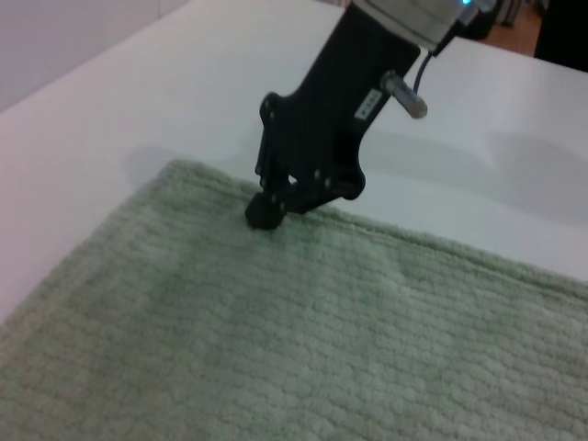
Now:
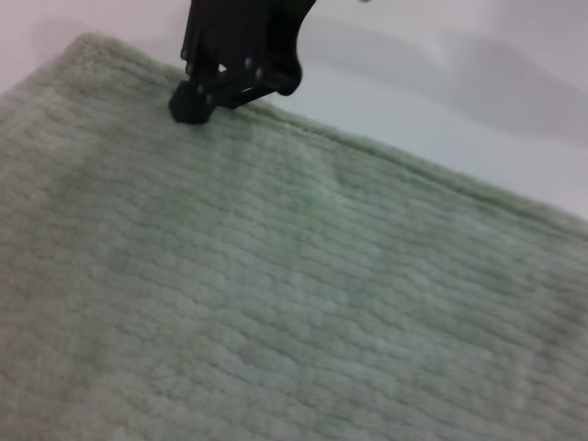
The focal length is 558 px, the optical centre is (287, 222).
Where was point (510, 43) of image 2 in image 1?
[552, 140]
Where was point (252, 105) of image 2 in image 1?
[319, 209]
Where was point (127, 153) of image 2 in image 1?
[214, 259]
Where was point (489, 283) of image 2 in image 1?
[562, 367]
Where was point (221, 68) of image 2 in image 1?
[292, 180]
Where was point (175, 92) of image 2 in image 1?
[250, 203]
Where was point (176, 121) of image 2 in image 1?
[253, 228]
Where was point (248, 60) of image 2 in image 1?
[317, 172]
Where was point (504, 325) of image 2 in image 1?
[582, 408]
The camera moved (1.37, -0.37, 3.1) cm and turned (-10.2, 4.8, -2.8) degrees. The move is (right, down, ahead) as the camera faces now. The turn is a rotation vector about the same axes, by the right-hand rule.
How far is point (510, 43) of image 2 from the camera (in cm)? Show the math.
Same point in image 1: (552, 140)
Lens distortion: small
Without the rotation = (552, 140) rotated by (10.2, -4.8, 2.8) degrees = (512, 52)
Shift in y = 52 - 43 = 9 px, too small to triangulate
Depth ≈ 48.5 cm
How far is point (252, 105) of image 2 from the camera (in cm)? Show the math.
Same point in image 1: (319, 209)
Lens distortion: small
Without the rotation = (319, 209) rotated by (10.2, -4.8, 2.8) degrees = (275, 109)
Shift in x = 275 - 252 = 23 px
Pixels from centre = 275 - 287 = -12 px
Depth = (focal length * move right - pixels from centre * move ahead) / shift = (558 * 1.37 - (-12) * 3.1) / 23 = (764.46 - (-37.2)) / 23 = 801.66 / 23 = 34.9 cm
